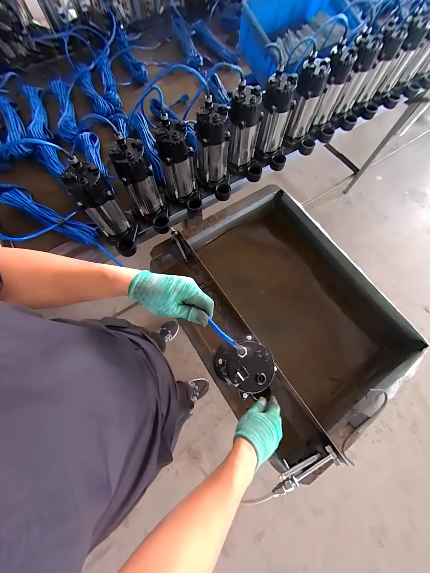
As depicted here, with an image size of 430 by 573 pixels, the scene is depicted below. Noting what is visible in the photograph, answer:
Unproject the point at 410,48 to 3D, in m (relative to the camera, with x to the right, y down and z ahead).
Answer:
(0.764, -0.929, 0.812)

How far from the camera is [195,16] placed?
3.857 ft

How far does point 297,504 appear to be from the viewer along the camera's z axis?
3.519ft

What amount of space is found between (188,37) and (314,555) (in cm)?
277.1

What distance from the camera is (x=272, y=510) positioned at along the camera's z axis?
1034mm

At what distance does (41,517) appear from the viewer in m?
0.144

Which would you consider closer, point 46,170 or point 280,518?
point 46,170

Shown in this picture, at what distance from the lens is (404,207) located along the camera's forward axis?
5.973 ft

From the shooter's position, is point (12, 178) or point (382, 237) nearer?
point (12, 178)

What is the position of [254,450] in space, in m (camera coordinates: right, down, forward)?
(0.073, 0.304, 0.386)

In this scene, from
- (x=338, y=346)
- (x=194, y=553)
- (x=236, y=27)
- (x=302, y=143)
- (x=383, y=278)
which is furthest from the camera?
(x=383, y=278)

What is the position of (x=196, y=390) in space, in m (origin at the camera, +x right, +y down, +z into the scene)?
(-0.108, 0.619, 1.236)

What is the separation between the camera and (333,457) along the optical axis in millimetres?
492

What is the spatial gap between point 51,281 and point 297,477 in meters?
0.657

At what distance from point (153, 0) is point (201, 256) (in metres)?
1.511

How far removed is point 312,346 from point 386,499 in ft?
4.076

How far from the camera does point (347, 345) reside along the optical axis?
2.457 ft

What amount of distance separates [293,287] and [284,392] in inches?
15.49

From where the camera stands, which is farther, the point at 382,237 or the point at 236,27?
the point at 382,237

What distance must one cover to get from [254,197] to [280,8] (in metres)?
0.865

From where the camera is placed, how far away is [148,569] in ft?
0.867

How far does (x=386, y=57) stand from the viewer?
0.789m

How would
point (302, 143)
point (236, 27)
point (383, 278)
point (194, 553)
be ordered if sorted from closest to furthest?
point (194, 553) → point (302, 143) → point (236, 27) → point (383, 278)
